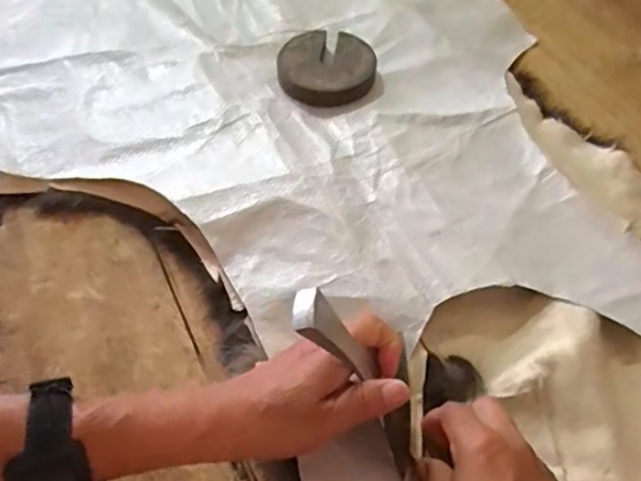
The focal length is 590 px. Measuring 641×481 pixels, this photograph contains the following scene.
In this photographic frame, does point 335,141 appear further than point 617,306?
Yes

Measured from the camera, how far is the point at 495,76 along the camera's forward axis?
0.590m

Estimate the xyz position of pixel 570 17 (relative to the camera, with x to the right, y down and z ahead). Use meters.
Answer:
(0.287, -0.257, 0.685)

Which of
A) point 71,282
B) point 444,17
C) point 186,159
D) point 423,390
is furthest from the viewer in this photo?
point 444,17

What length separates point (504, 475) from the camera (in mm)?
311

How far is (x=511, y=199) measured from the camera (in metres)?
0.494

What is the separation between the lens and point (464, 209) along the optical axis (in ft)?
1.598

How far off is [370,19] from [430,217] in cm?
27.3

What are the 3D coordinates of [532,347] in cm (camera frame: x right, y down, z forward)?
(14.8, 7.5, 41.5)

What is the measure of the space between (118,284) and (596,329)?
13.83 inches

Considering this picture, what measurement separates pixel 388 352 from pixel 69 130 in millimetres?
349

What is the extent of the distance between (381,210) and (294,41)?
0.226 m

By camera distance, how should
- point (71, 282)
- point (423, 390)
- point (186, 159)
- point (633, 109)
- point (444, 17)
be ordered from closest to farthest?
1. point (423, 390)
2. point (71, 282)
3. point (186, 159)
4. point (633, 109)
5. point (444, 17)

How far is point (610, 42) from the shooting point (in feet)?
2.178

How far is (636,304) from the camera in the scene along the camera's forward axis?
1.403ft

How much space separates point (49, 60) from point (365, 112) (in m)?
0.311

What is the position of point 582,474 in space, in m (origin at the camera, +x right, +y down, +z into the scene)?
(0.162, 0.144, 0.368)

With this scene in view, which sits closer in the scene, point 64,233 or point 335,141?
point 64,233

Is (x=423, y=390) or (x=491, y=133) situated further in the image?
(x=491, y=133)

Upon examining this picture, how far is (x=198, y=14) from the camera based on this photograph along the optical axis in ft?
2.038

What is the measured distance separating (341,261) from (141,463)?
0.202m

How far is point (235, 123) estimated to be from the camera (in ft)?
1.746

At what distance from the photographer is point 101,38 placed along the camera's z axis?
1.939 feet
